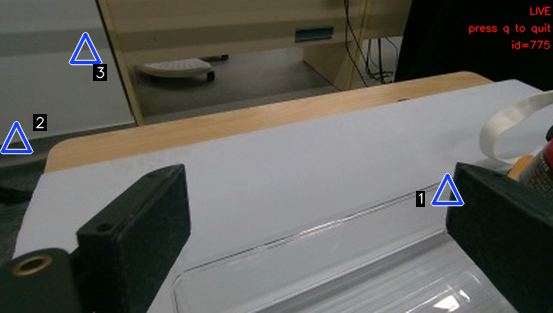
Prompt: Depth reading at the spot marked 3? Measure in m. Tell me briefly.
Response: Maybe 1.17 m.

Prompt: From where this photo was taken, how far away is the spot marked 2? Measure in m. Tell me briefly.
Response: Approximately 1.27 m.

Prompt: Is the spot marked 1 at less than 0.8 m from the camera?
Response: yes

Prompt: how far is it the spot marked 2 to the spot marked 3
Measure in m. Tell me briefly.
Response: ~0.49 m

